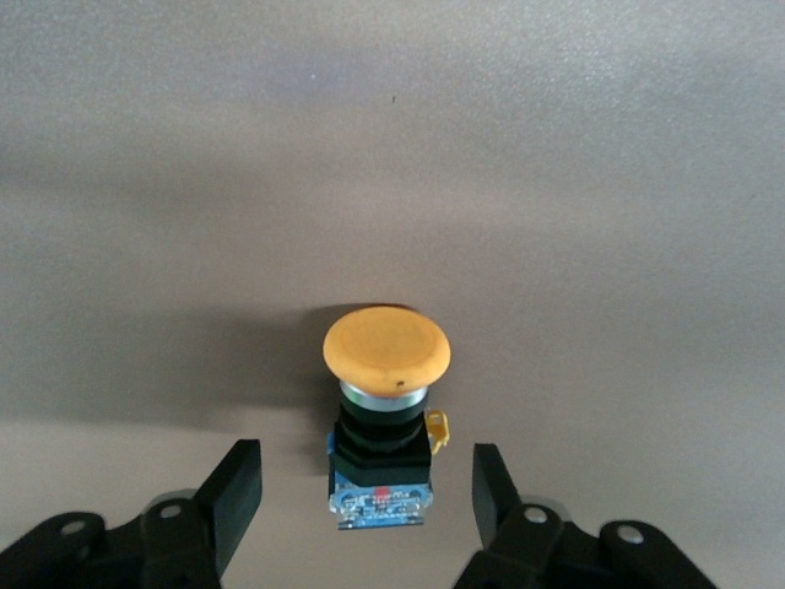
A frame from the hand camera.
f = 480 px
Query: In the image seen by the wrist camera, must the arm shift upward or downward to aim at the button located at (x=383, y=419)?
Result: up
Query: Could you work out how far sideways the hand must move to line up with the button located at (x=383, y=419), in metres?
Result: right 0.006 metres
